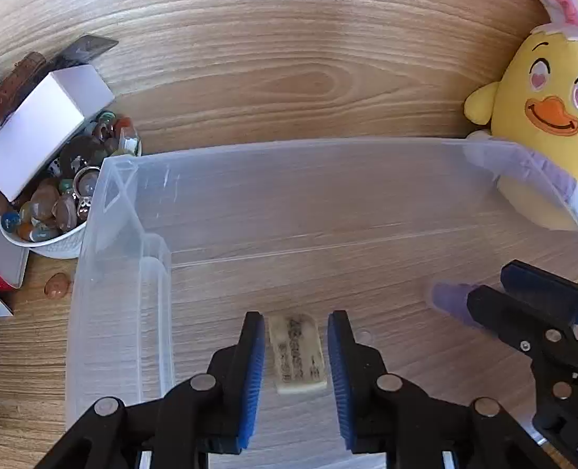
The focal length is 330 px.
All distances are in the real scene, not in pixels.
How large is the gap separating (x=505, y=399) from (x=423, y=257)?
0.11 meters

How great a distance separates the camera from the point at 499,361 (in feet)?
0.52

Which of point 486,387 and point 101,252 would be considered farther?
point 486,387

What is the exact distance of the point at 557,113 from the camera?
0.535 feet

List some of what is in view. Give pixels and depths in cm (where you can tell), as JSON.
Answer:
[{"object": "white box", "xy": [45, 126], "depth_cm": 12.4}, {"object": "beige eraser", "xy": [298, 356], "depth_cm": 15.0}, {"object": "clear plastic bin", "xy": [298, 144]}, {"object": "yellow plush chick", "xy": [572, 136]}]

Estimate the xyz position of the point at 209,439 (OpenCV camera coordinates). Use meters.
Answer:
(-0.019, 0.049, 0.064)

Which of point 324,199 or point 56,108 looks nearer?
point 56,108

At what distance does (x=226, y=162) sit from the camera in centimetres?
15.1

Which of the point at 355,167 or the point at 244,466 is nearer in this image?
the point at 244,466

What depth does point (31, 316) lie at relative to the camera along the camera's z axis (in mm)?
163

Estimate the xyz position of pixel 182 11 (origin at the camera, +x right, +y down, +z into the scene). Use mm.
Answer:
(-69, -142, 162)

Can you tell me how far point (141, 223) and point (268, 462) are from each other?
0.482 ft

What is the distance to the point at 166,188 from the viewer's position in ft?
0.52

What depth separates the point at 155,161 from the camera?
0.467 feet

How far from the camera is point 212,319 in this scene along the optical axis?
0.572ft

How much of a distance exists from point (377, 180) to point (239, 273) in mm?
99

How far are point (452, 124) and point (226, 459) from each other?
1.112 feet

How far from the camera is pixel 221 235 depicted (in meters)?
0.19
